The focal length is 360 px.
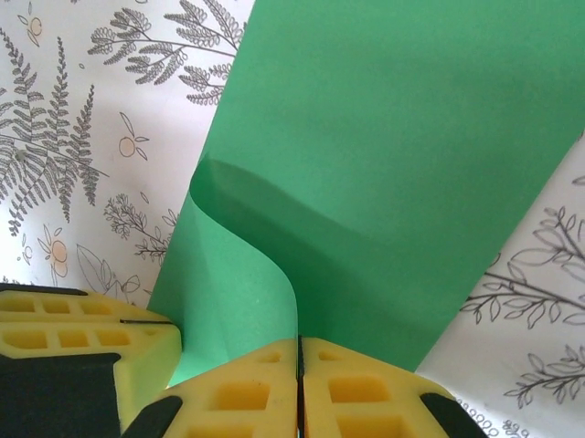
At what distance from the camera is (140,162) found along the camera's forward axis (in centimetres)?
13.9

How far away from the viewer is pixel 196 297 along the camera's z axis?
0.437ft

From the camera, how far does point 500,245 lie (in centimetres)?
9.2

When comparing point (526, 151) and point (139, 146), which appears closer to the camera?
point (526, 151)

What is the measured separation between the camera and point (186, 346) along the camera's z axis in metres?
0.139

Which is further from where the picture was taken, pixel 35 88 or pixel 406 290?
pixel 35 88

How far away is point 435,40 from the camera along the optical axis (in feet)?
0.302

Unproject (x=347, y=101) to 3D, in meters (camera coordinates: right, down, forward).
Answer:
(0.015, -0.034, 0.103)

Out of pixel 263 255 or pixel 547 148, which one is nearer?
pixel 547 148

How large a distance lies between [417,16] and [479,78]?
0.023m

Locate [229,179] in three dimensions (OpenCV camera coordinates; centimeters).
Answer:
(-2.2, -1.3, 12.2)

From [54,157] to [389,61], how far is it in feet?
0.490

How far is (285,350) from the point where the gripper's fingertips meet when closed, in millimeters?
14

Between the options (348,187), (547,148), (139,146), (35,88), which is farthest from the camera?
(35,88)

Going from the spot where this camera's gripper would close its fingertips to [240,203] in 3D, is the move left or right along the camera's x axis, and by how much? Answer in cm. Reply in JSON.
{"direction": "left", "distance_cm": 2.0}

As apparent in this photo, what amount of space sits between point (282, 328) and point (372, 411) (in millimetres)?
56

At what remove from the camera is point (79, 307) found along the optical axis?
125 millimetres

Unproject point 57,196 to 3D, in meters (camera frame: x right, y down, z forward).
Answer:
(-0.109, -0.010, 0.162)

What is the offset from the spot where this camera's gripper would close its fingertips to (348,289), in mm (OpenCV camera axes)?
(15, -14, 16)

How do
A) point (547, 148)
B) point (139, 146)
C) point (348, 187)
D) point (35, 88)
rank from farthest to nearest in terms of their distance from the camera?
point (35, 88)
point (139, 146)
point (348, 187)
point (547, 148)

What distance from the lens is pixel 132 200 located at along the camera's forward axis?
5.62 inches

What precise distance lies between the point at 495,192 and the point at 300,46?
0.069 m

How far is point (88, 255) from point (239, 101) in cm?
10.1

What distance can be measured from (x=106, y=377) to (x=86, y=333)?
0.063ft

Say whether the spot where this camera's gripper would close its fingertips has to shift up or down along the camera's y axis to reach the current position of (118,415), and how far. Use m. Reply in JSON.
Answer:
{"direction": "down", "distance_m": 0.022}

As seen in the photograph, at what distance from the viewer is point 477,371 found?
0.320 ft

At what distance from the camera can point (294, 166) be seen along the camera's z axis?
11.2cm
